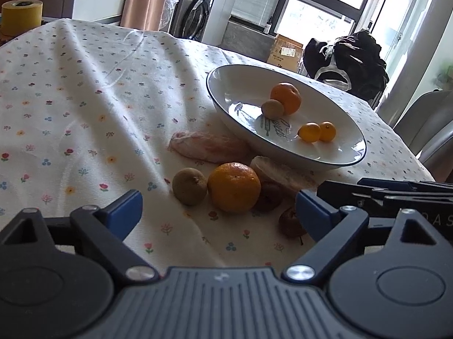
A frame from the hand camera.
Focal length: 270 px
If you reflected this image in a mirror held along its side edge, would the reflection show the kiwi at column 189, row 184 to the left or right of the small orange fruit at column 328, row 129? right
If I add a logo on one half, which half keeps it off the small orange fruit at column 328, row 129, right or left? left
If the photo were rotated 90 degrees counterclockwise, would the kiwi appear above or below the yellow tape roll? above
If the kiwi and the yellow tape roll were lined up directly in front of the lens without changing how far each is from it, which would stay fully visible, the kiwi or the yellow tape roll? the kiwi
Gust hitting the yellow tape roll on its outward-facing side: would it move left or right in the photo? right
